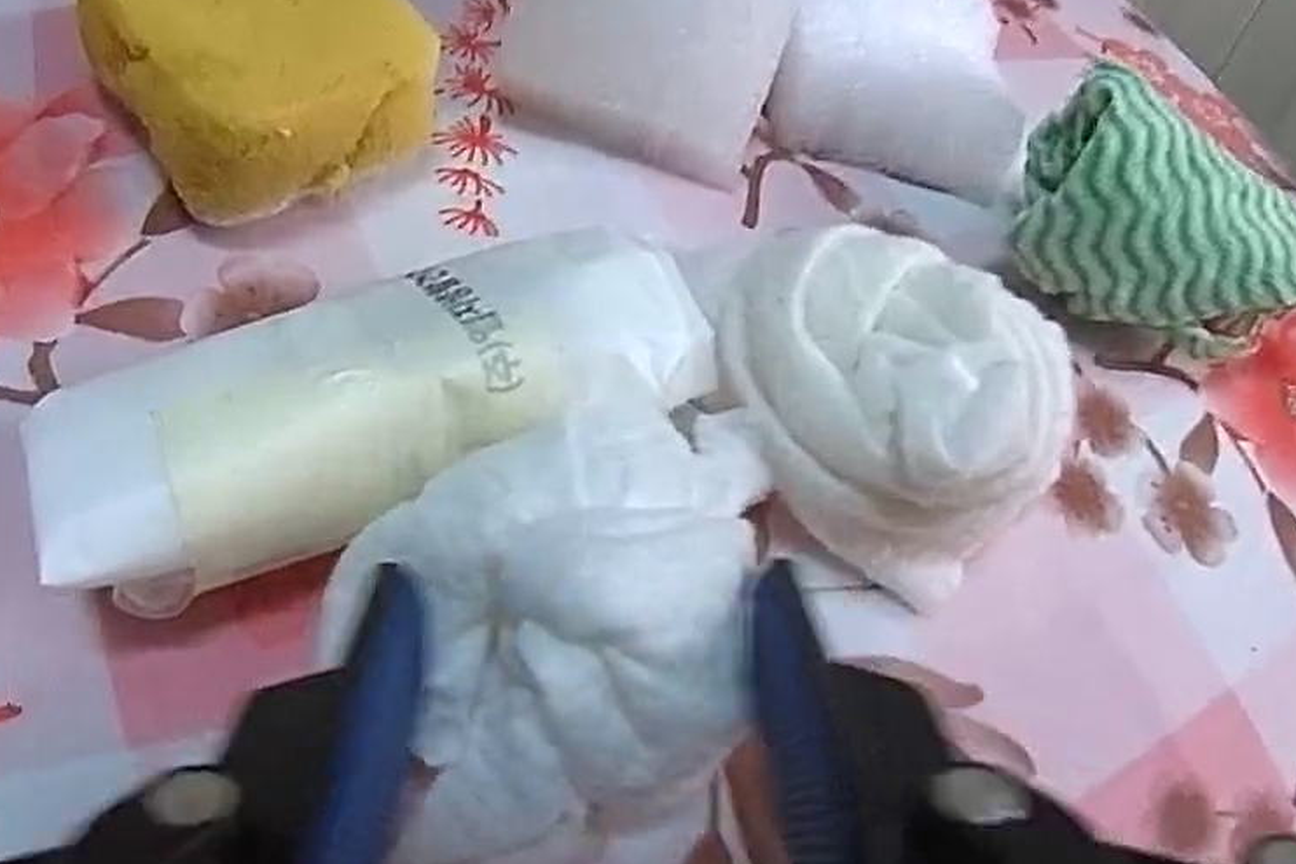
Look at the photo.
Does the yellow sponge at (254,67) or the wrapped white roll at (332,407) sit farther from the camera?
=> The yellow sponge
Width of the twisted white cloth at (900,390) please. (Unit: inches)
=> 2.1 in
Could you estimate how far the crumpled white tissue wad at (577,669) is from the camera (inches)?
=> 4.4 in
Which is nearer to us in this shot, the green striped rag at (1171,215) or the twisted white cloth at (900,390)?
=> The twisted white cloth
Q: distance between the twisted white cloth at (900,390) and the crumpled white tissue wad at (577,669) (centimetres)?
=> 6.0 cm
